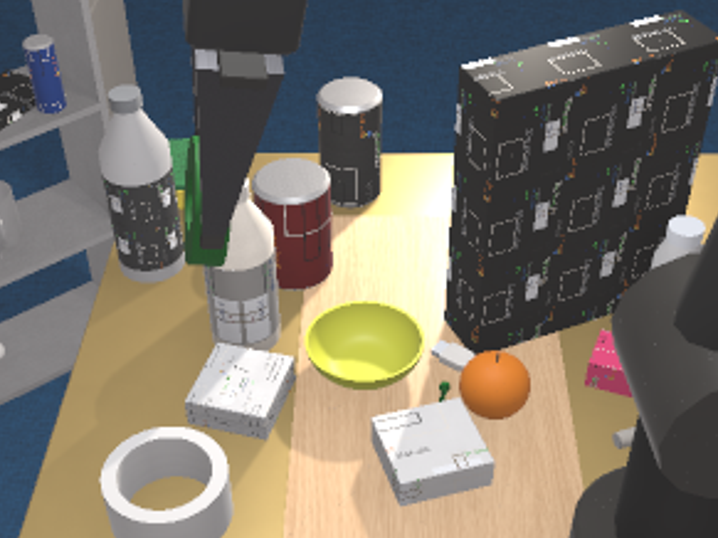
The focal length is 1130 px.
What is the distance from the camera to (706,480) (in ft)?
2.331

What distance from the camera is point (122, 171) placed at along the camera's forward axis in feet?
3.426

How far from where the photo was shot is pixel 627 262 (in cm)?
104.5

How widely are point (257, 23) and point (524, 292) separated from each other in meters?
0.572

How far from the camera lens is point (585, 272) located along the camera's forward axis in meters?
1.028

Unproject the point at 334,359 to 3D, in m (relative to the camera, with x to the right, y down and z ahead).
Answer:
(-0.023, 0.082, 1.029)

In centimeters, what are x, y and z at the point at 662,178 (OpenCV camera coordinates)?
(25.8, -7.5, 99.8)

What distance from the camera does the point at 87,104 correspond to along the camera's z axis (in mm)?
2060

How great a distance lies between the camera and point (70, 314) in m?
2.450

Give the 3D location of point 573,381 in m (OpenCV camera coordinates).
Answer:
(0.190, 0.100, 1.011)

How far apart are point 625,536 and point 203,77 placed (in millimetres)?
497

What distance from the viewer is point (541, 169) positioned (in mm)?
930

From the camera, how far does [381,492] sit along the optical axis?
0.910 m

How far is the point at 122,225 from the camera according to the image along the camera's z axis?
1088 mm

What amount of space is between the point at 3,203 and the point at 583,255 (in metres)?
1.423
